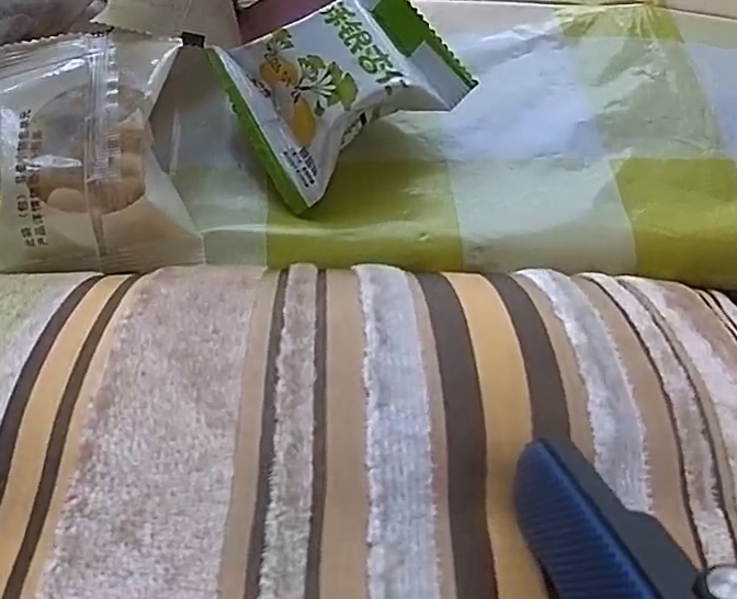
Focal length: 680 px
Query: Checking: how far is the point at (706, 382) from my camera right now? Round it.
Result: Approx. 5 inches.
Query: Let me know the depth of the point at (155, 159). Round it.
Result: Approx. 7 inches.
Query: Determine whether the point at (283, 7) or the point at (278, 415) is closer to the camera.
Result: The point at (278, 415).
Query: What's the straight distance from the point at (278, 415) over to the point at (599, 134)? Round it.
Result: Approx. 6 inches.
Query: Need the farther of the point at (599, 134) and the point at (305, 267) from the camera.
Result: The point at (599, 134).
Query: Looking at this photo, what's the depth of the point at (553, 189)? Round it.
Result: Approx. 8 inches.
